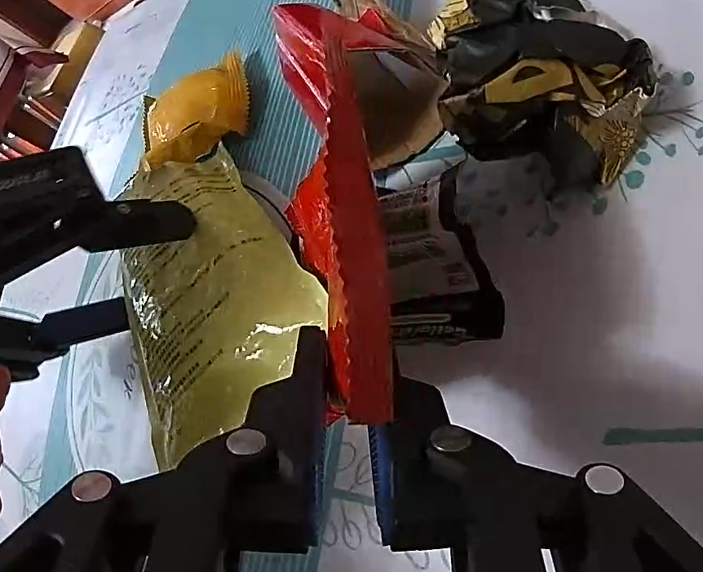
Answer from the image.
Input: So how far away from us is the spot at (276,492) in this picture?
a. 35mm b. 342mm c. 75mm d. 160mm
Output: c. 75mm
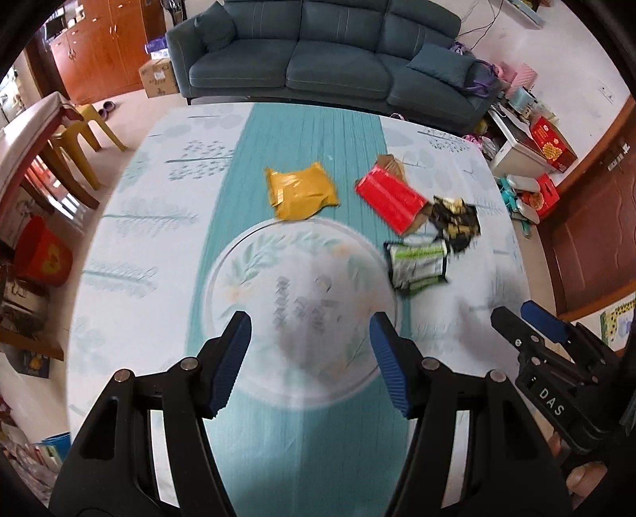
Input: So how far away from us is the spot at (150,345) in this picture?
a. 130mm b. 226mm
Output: b. 226mm
